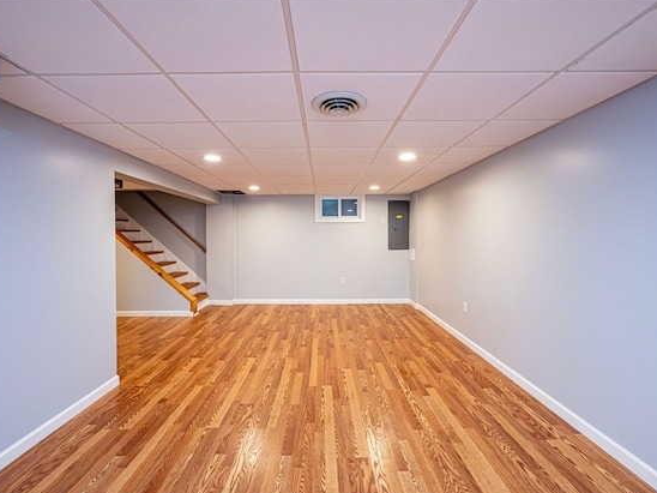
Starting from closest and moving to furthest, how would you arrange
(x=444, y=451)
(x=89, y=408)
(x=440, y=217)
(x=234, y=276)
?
(x=444, y=451), (x=89, y=408), (x=440, y=217), (x=234, y=276)

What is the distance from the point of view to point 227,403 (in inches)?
96.7

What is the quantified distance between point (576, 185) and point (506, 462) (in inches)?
72.6

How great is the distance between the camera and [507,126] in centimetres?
227

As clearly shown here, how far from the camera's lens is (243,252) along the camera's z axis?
6082 mm

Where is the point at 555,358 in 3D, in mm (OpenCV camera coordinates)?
(1707, 839, 2303)

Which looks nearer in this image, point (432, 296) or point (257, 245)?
point (432, 296)

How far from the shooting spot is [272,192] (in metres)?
5.47

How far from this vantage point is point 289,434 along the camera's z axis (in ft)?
6.75

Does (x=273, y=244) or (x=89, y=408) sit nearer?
(x=89, y=408)

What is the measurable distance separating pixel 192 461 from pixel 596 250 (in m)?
2.82

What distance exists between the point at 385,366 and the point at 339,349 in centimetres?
66

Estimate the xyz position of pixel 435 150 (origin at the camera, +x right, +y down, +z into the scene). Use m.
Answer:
(1.01, -0.90, 2.88)

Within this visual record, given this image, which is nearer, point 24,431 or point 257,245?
point 24,431

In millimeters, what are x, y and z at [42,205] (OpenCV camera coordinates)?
(-1923, -273, 2066)

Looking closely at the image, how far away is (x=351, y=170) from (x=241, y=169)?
1310 millimetres

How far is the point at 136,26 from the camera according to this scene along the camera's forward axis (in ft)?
3.89

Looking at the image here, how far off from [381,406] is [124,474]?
5.62 ft

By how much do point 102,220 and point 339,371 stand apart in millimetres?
2537

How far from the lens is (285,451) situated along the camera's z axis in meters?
1.90

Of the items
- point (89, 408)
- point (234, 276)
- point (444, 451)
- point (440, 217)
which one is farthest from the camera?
point (234, 276)

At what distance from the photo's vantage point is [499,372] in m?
2.96

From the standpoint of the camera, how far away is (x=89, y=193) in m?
2.47
